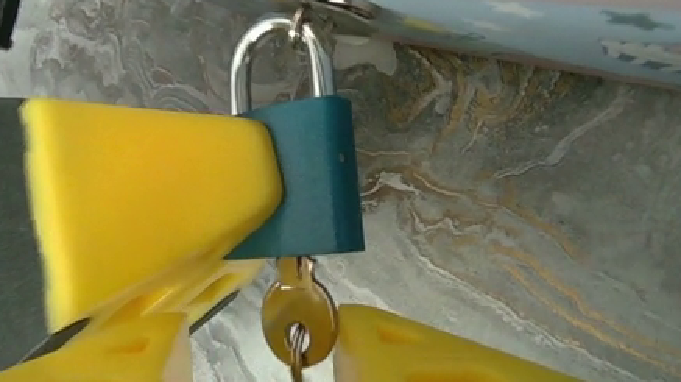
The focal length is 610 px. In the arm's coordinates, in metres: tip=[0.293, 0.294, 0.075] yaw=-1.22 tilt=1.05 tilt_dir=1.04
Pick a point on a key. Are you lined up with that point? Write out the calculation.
Key: at (299, 323)
Spot straight below the gripper: (456, 321)
Error right in the image ≈ 0.006 m, ignoring height (the point only appears left of the landing spot because of the viewpoint)
Error up in the image ≈ 0.002 m
Image right, in the arm's axes = (cos(yaw), sin(yaw)) = (cos(-1.22), sin(-1.22)) = (0.344, -0.939)
Image up, in the arm's axes = (-sin(yaw), cos(yaw)) = (0.939, 0.344)
Move = error right × image right + error up × image up = 0.006 × (0.344, -0.939) + 0.002 × (0.939, 0.344) = (0.004, -0.005) m
Target = tip + move = (0.293, 0.294) + (0.004, -0.005) = (0.297, 0.289) m
Distance to move = √(0.004² + (-0.005)²) = 0.006 m
Lined up (within 0.02 m)? 0.006 < 0.02, so yes
